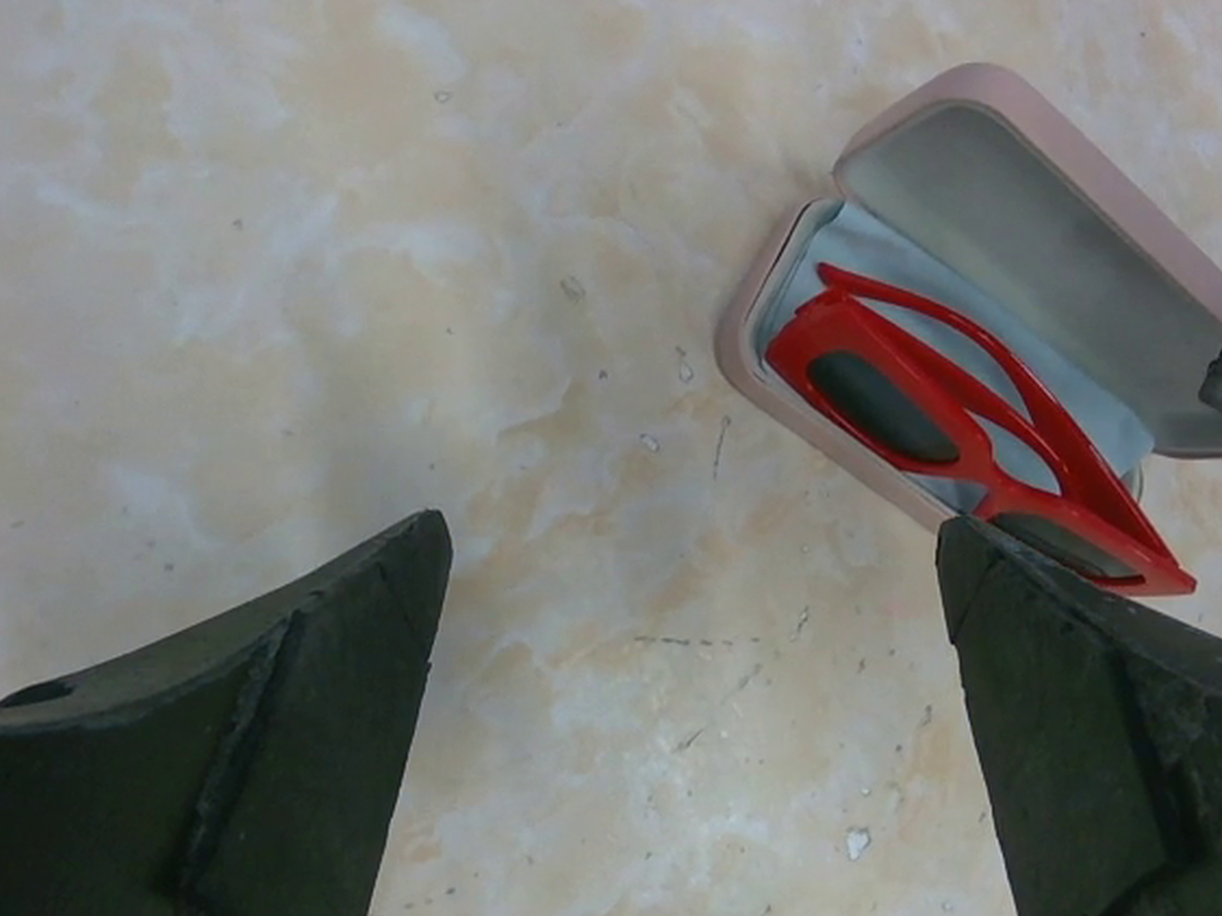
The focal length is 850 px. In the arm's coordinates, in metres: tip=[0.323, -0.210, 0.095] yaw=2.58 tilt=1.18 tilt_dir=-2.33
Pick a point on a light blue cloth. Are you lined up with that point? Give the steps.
Light blue cloth: at (854, 242)
Spot straight below the gripper: (569, 576)
Offset right in the image ~ 0.081 m
Offset up in the image ~ 0.103 m
Image right, in the arm's axes = (cos(yaw), sin(yaw)) = (cos(2.58), sin(2.58)) = (-0.846, 0.533)
Image up, in the arm's axes = (-sin(yaw), cos(yaw)) = (-0.533, -0.846)
Move = offset right * image right + offset up * image up = 0.081 * (-0.846, 0.533) + 0.103 * (-0.533, -0.846) = (-0.123, -0.044) m
New position = tip + move = (0.323, -0.210) + (-0.123, -0.044) = (0.200, -0.254) m
Distance to move = sqrt((-0.123)**2 + (-0.044)**2) = 0.131 m
Lined up (within 0.02 m)? 0.131 >= 0.02, so no
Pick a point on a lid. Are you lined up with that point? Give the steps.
Lid: at (973, 168)
Spot straight below the gripper: (569, 576)
Offset right in the image ~ 0.088 m
Offset up in the image ~ 0.104 m
Image right, in the arm's axes = (cos(yaw), sin(yaw)) = (cos(2.58), sin(2.58)) = (-0.846, 0.533)
Image up, in the arm's axes = (-sin(yaw), cos(yaw)) = (-0.533, -0.846)
Move = offset right * image right + offset up * image up = 0.088 * (-0.846, 0.533) + 0.104 * (-0.533, -0.846) = (-0.130, -0.041) m
New position = tip + move = (0.323, -0.210) + (-0.130, -0.041) = (0.193, -0.251) m
Distance to move = sqrt((-0.130)**2 + (-0.041)**2) = 0.136 m
Lined up (within 0.02 m)? 0.136 >= 0.02, so no
